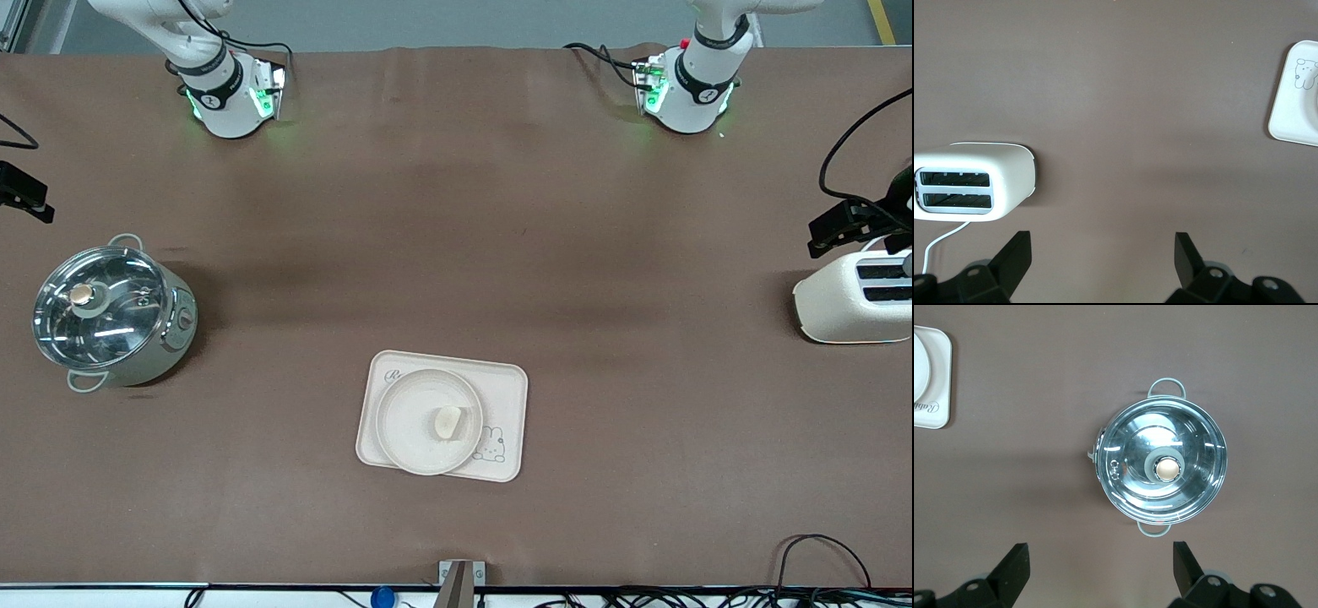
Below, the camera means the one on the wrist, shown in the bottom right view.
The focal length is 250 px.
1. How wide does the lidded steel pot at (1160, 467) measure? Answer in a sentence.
The lidded steel pot at (1160, 467) measures 250 millimeters across.
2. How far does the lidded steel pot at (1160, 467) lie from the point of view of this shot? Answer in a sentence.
In camera coordinates, the lidded steel pot at (1160, 467) has a depth of 402 millimeters.
